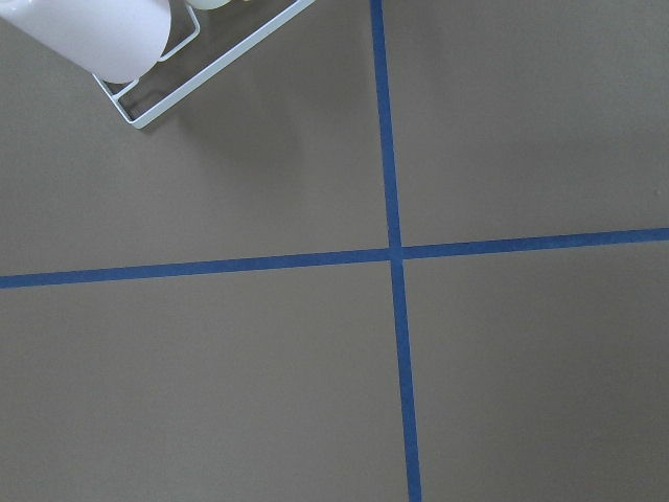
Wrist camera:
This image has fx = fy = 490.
Prompt: From the camera, how far is the spot at pixel (x=558, y=303) in mm? Return JSON.
Response: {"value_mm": 375}

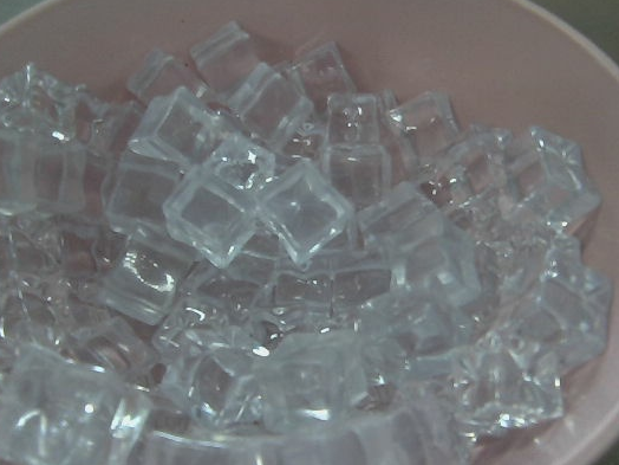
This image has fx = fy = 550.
Prompt: From the camera, how far is the spot at pixel (x=496, y=160) in mm? Return JSON.
Response: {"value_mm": 189}

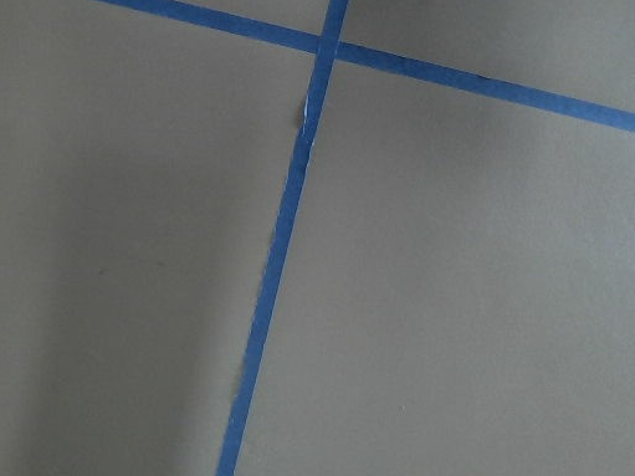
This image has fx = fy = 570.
Prompt: From the camera, how far is the spot at pixel (x=39, y=430) in mm? Return JSON.
Response: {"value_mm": 325}

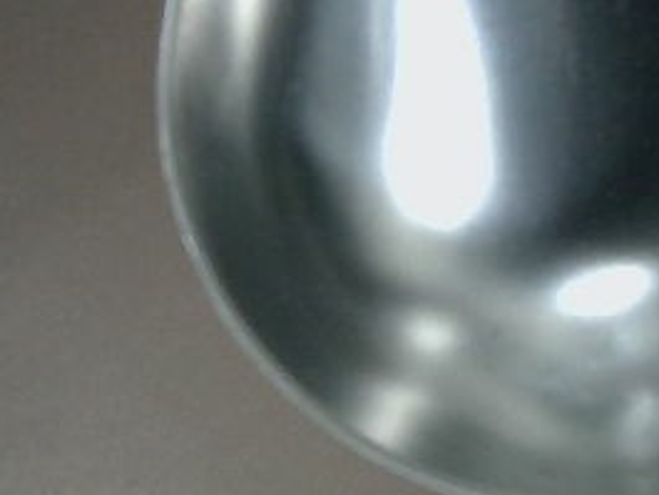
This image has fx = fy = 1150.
Prompt: From the camera, how far is the spot at pixel (x=468, y=155) in mm? Return JSON.
Response: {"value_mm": 121}

